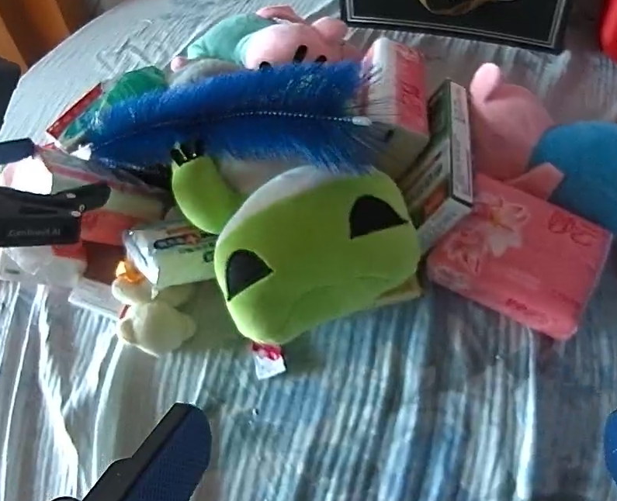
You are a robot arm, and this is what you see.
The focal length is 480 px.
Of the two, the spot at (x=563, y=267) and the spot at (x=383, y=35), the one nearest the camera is the spot at (x=563, y=267).
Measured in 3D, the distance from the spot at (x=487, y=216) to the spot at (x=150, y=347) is 266 mm.
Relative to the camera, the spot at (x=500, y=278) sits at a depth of 302 mm.
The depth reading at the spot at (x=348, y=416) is 323 mm.
